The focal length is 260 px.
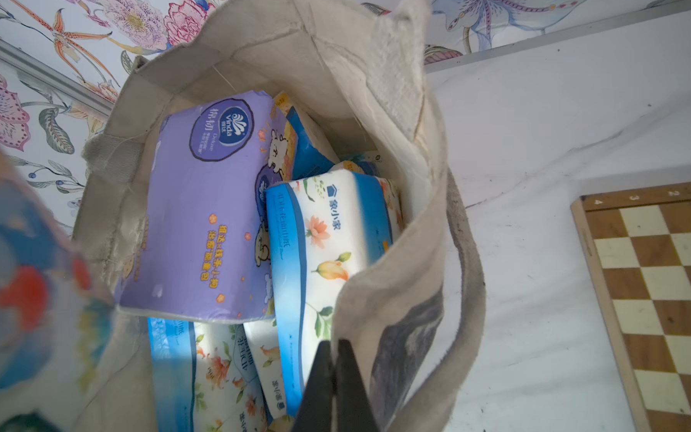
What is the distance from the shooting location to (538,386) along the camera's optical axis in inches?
10.78

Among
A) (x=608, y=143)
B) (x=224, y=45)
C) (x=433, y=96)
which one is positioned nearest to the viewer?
(x=433, y=96)

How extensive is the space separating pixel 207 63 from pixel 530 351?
0.388m

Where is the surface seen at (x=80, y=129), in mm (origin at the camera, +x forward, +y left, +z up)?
(633, 693, 208)

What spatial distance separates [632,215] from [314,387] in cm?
33.6

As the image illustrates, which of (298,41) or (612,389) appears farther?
(612,389)

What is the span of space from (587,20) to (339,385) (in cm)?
52.9

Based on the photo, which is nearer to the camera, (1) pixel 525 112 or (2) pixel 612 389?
(2) pixel 612 389

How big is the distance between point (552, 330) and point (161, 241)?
0.362 meters

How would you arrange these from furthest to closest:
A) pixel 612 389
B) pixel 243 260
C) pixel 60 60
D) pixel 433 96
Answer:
pixel 60 60 > pixel 612 389 > pixel 243 260 > pixel 433 96

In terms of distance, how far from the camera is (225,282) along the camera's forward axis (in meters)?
0.136

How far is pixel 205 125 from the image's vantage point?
0.554 feet

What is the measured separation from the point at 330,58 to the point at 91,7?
0.579 m

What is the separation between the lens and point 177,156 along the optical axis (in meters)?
0.168

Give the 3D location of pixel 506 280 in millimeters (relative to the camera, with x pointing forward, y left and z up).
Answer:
(308, -182, -69)

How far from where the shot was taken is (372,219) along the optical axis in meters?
0.149

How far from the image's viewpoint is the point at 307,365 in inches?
5.46

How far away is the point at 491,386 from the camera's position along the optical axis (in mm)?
288

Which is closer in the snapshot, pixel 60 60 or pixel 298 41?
pixel 298 41

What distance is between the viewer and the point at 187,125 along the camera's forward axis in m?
0.173

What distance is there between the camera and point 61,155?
603mm

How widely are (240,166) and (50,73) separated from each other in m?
0.814

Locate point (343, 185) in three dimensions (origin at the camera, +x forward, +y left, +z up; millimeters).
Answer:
(140, 2, 16)
